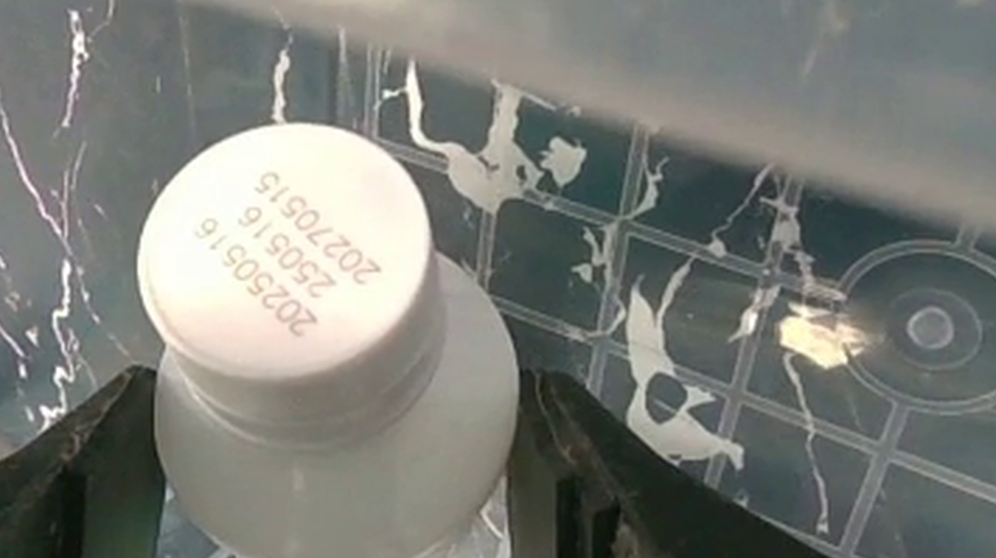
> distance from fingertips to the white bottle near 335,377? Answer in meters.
0.046
